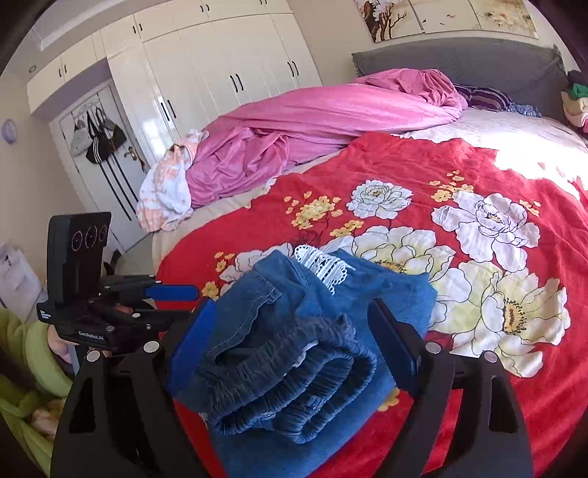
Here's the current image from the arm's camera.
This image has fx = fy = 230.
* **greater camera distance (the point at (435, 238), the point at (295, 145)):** the point at (295, 145)
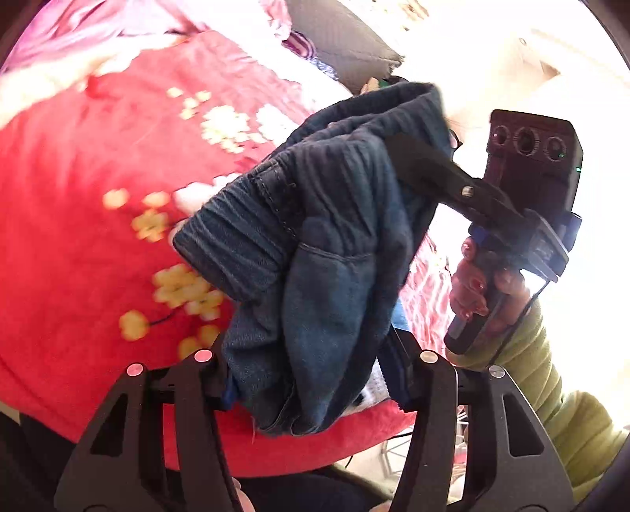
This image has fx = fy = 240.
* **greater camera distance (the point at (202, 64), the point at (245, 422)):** the point at (202, 64)
